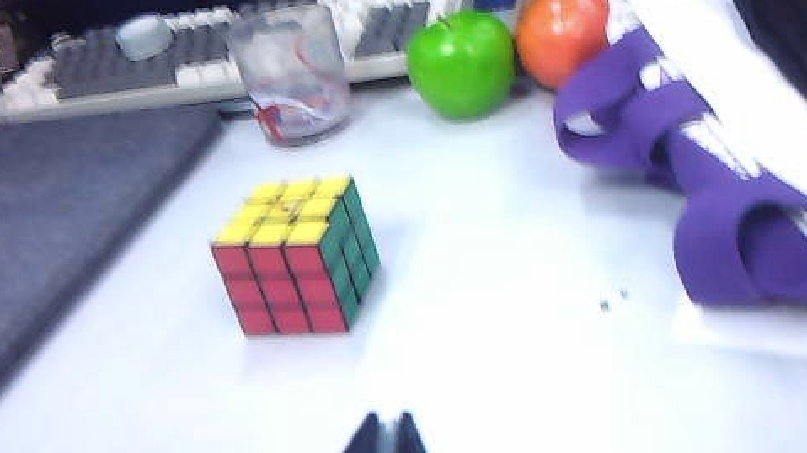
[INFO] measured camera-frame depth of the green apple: 527 mm
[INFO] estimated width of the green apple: 75 mm
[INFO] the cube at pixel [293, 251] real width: 80 mm
